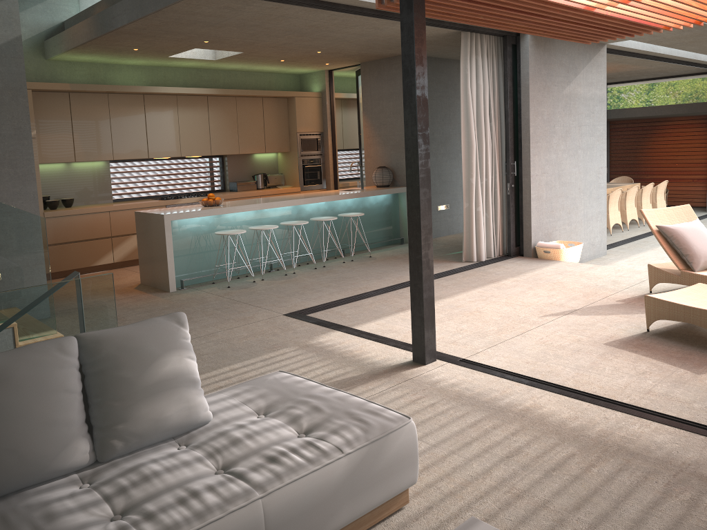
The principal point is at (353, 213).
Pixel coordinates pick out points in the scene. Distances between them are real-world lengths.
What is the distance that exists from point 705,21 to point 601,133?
2.75 meters

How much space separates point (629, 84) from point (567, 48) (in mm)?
9731

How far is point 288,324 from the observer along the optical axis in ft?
18.0

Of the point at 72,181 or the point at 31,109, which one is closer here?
the point at 31,109

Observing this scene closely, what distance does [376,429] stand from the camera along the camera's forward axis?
2.49 m

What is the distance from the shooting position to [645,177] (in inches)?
762

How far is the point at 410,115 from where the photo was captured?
13.7 ft

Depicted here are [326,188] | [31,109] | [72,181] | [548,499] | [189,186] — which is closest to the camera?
[548,499]

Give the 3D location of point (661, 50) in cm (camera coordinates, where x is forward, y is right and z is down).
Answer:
(1070, 539, -286)

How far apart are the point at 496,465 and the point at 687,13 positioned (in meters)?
5.53

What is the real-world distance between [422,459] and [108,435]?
1.49 metres

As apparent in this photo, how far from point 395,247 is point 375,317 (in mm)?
3772

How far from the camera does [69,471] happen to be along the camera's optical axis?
2.26 m

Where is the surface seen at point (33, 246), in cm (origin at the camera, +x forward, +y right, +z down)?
(477, -250, 25)

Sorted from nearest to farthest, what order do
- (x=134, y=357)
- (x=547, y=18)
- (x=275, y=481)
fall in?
1. (x=275, y=481)
2. (x=134, y=357)
3. (x=547, y=18)

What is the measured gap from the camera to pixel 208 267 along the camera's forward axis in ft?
24.6

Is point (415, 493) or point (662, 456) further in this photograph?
point (662, 456)

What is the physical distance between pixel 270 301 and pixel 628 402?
12.1 ft

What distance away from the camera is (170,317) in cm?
265

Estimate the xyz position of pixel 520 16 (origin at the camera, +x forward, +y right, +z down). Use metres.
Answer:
(6.07, 1.67, -1.96)

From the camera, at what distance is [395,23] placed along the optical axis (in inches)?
276

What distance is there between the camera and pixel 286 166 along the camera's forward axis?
1098 centimetres

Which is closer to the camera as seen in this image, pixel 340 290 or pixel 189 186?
pixel 340 290
